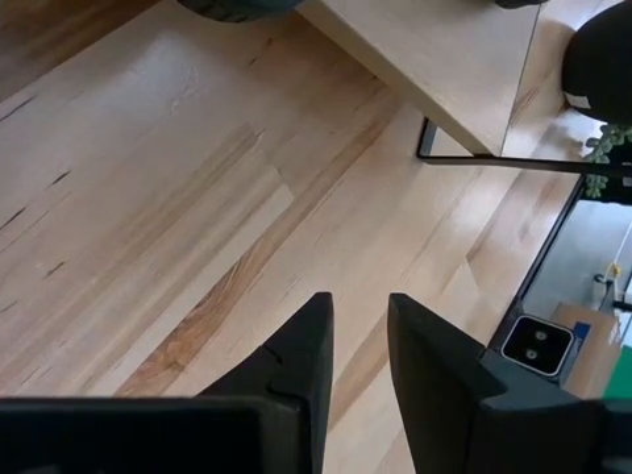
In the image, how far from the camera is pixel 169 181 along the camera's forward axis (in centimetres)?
15.4

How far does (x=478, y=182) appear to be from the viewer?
0.973 ft

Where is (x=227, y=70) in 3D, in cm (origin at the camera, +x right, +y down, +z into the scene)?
(-3.3, -6.3, 16.2)

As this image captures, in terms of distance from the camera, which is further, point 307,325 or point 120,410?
point 307,325

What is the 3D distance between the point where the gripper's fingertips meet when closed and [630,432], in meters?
0.075

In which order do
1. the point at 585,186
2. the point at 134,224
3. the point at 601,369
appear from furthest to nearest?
the point at 601,369 → the point at 585,186 → the point at 134,224

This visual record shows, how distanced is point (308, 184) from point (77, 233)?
9.6 centimetres

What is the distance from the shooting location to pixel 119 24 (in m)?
0.135

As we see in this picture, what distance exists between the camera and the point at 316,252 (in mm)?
206

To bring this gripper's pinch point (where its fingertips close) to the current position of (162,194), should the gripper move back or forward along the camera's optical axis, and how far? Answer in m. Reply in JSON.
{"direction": "forward", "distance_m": 0.044}

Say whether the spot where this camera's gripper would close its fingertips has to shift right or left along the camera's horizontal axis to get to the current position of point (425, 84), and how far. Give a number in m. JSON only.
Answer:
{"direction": "right", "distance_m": 0.029}

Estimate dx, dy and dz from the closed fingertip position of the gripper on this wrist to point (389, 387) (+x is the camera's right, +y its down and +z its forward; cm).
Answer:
(3.3, 7.5, 15.8)

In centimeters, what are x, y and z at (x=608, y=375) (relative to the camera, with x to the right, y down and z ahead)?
(195.6, 92.8, 275.1)

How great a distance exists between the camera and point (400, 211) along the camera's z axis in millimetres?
244

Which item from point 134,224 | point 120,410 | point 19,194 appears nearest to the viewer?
point 120,410

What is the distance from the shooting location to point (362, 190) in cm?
22.0

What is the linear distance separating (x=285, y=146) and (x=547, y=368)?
27.3 cm

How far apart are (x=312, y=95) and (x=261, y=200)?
0.053 meters

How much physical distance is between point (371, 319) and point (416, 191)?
3.12 inches

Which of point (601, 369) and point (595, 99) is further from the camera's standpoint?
point (601, 369)

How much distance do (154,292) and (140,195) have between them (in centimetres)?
3.6

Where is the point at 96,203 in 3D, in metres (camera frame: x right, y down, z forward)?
(-0.071, -0.011, 0.139)

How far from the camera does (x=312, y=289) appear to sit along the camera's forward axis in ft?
0.683

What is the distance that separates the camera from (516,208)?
34.2 cm

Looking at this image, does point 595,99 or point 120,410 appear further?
point 595,99

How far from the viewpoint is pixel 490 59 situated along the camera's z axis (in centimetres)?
19.4

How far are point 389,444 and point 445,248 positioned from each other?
0.135 meters
